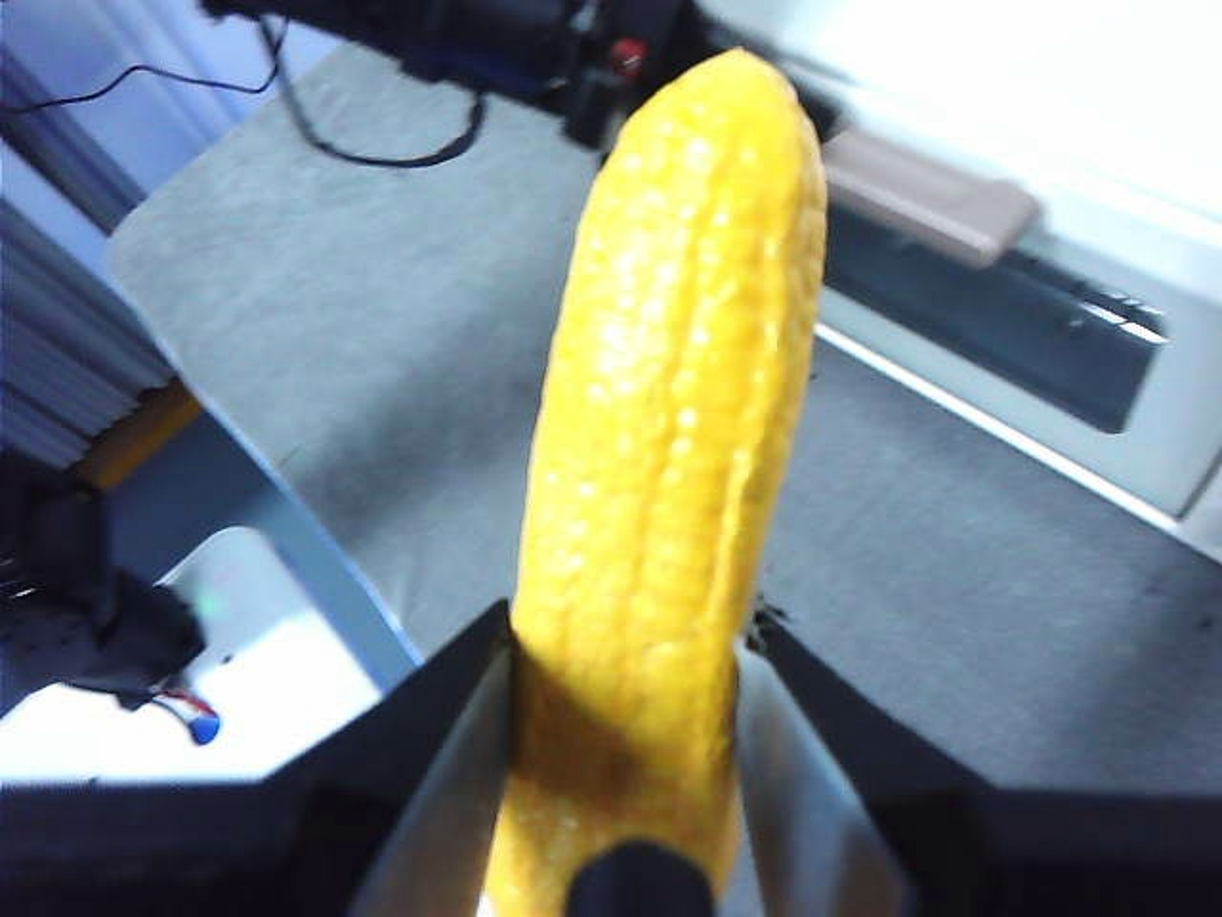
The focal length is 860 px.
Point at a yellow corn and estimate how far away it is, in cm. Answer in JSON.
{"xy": [680, 383], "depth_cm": 10.1}
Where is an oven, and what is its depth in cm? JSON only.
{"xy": [1070, 327], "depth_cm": 32.5}
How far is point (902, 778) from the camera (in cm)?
7.4
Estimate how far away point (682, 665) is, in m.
0.10
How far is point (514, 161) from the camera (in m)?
0.62
